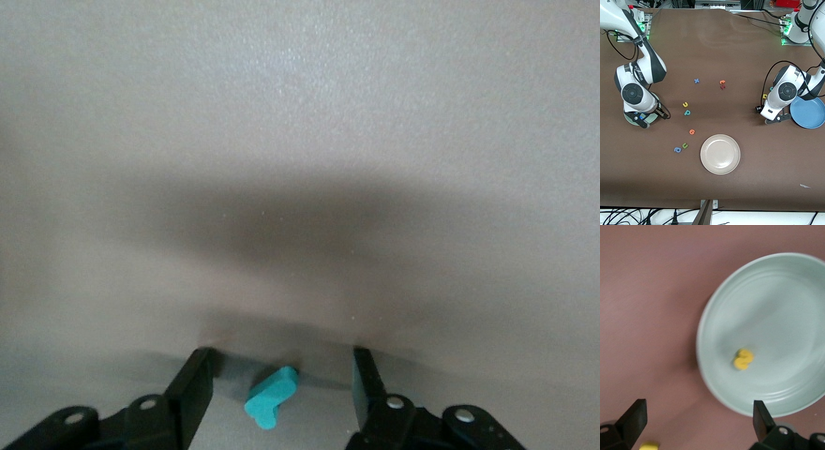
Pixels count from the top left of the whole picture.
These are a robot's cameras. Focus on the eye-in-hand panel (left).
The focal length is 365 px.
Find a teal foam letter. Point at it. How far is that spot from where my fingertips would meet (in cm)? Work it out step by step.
Where the fingertips would meet: pixel (279, 366), depth: about 16.4 cm
Teal foam letter: pixel (272, 395), depth: about 14.8 cm
Forward = object depth - fingertip depth = 14.8 - 16.4 = -1.6 cm
Right of the fingertips: about -0.2 cm
Down from the fingertips: about 0.6 cm
Distance = sqrt(forward^2 + right^2 + down^2) = sqrt((-1.6)^2 + (-0.2)^2 + 0.6^2) = 1.7 cm
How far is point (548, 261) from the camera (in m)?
0.137
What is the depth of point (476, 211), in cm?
13.4
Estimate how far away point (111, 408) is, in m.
0.161
